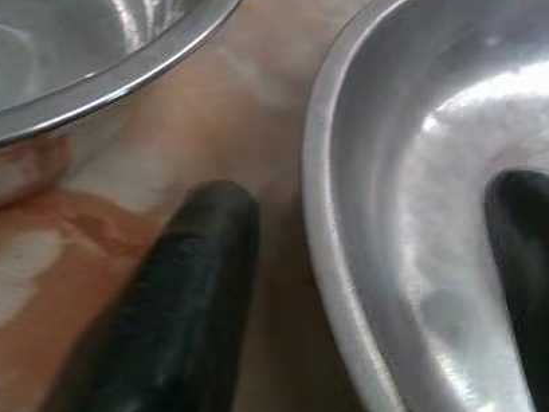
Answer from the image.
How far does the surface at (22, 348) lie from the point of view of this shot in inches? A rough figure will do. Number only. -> 4
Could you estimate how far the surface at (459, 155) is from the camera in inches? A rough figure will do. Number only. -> 6
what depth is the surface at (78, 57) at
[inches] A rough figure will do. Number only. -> 6
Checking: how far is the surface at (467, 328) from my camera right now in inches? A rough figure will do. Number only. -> 5
